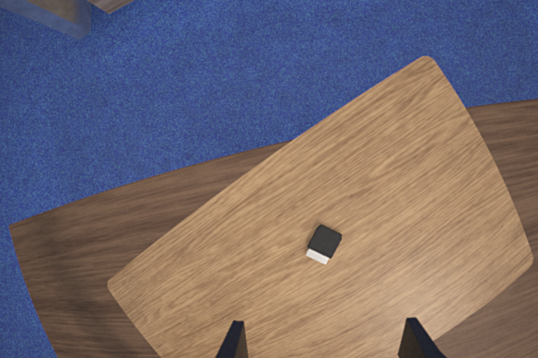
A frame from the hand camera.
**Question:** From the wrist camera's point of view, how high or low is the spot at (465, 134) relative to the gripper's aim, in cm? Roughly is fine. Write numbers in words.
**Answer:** up eight centimetres

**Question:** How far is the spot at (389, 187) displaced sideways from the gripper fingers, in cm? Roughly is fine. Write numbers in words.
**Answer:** right eleven centimetres

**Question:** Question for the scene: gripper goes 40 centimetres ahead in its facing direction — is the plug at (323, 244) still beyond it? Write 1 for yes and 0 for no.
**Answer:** 0

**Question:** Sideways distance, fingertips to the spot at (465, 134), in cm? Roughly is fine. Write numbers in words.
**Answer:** right twenty-three centimetres

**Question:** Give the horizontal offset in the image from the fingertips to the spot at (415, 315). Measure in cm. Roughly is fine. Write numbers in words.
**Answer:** right eighteen centimetres

